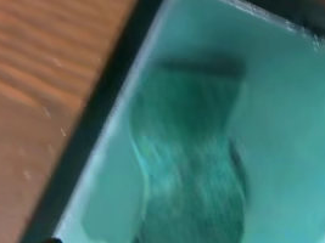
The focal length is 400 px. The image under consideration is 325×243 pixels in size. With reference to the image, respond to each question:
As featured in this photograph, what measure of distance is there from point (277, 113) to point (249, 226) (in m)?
0.079

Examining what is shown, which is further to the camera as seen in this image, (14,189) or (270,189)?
(14,189)

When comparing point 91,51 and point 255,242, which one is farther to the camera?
point 91,51

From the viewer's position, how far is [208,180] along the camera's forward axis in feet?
0.864

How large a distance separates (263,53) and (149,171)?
0.366 feet

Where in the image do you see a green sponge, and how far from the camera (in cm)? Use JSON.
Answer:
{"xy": [191, 165], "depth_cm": 26.5}

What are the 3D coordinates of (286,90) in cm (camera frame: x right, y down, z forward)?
(8.5, -2.2, 26.3)

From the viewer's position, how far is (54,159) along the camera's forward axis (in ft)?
0.923

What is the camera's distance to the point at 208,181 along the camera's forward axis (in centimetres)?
26.3

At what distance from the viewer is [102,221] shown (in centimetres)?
26.8

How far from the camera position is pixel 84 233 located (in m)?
0.269

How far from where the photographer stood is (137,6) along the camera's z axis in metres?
0.266

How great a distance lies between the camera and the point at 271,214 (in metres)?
0.256

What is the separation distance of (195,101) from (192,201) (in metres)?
0.066

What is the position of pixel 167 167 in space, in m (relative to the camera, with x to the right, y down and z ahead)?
(0.004, 0.030, 0.267)

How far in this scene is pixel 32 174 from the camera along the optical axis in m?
0.282

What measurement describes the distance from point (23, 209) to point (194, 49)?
153mm
